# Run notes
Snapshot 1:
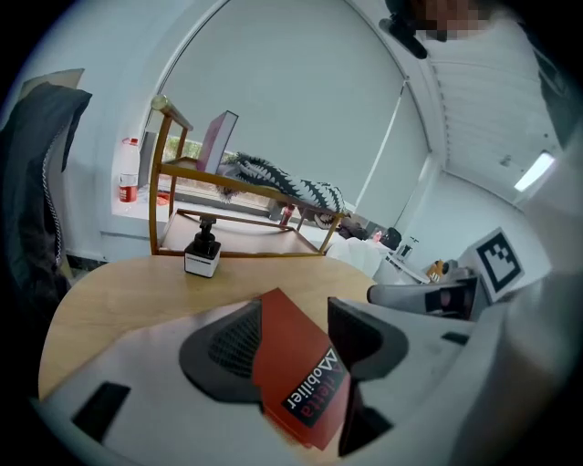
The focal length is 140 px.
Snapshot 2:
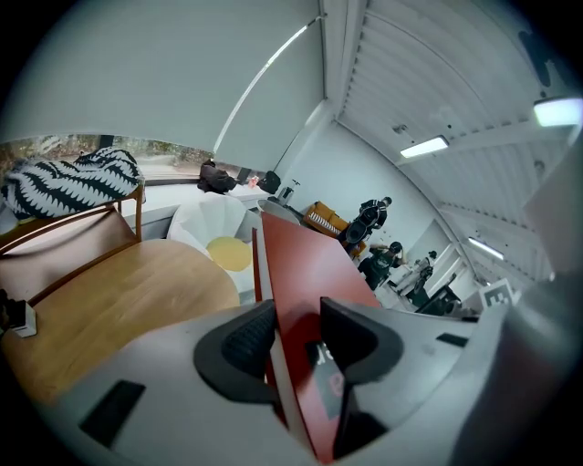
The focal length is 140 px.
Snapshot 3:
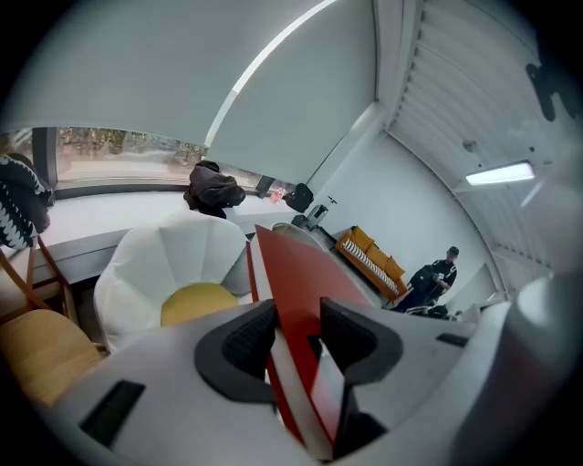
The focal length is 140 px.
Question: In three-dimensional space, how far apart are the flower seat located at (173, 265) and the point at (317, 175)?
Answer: I'd say 216 centimetres.

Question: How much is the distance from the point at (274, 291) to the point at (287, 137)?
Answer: They're about 130 centimetres apart.

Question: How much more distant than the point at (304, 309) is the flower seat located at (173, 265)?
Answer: Roughly 42 centimetres farther from the camera.

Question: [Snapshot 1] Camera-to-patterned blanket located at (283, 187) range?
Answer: About 37 centimetres from the camera.

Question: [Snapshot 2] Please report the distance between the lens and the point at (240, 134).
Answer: 116 centimetres, roughly.

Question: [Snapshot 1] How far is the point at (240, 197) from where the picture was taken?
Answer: Looks like 97 centimetres.

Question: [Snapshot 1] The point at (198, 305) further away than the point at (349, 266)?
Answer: No

